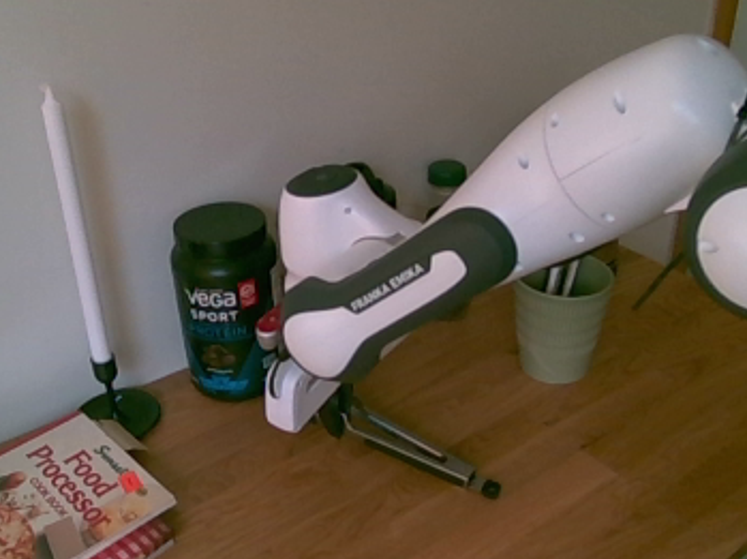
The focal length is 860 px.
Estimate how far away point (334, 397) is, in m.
0.950
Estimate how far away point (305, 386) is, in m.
0.868
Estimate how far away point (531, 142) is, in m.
0.585
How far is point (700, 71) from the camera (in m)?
0.503
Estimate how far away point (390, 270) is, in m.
0.647
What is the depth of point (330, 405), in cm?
95.7
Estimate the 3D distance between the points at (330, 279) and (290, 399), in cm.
18.4
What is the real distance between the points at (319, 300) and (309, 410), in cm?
22.4
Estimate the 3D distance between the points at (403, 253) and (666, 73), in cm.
22.3
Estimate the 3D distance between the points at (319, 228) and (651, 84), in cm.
35.3
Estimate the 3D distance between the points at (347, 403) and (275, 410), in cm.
13.3
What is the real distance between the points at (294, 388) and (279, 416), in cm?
4.2
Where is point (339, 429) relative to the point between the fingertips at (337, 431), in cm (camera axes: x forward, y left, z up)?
-2.5, -0.3, 0.7
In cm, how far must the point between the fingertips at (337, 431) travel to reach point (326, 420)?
2.9
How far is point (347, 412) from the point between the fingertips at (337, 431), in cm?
3.6
